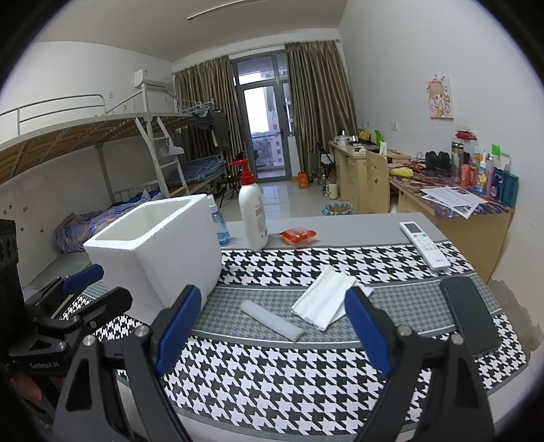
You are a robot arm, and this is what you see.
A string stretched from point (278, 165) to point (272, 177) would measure 0.28 m.
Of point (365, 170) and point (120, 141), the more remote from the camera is point (120, 141).
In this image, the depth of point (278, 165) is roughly 3.99 m.
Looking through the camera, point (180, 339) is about 0.08 m away.
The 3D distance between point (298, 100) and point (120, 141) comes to 3.01 m.
